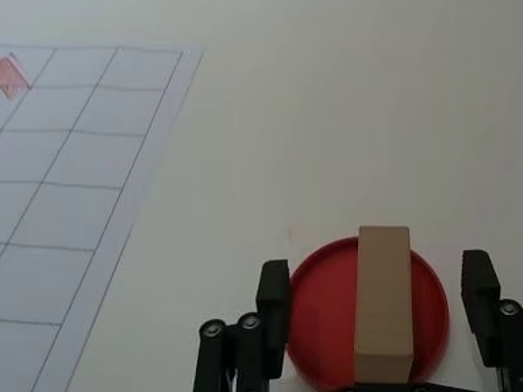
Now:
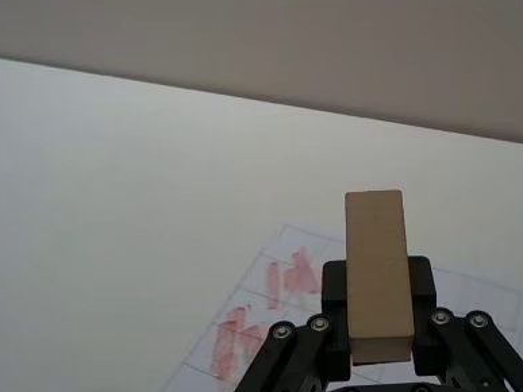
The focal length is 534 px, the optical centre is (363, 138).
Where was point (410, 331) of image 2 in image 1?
moved
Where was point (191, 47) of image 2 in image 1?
out of view
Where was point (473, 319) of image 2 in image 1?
on the gripper
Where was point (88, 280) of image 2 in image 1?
out of view
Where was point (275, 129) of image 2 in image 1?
out of view
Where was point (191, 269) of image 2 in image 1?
out of view
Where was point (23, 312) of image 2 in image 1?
out of view
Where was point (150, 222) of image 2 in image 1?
out of view
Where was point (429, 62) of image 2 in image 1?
out of view
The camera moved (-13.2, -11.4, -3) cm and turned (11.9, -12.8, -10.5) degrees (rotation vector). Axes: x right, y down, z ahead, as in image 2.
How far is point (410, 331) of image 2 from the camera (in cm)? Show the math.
Same point in image 1: it moved, so can't triangulate
Depth by eye ≈ 14.6 cm
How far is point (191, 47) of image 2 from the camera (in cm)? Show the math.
Same point in image 1: out of view, so can't triangulate
Depth by eye ≈ 54.9 cm
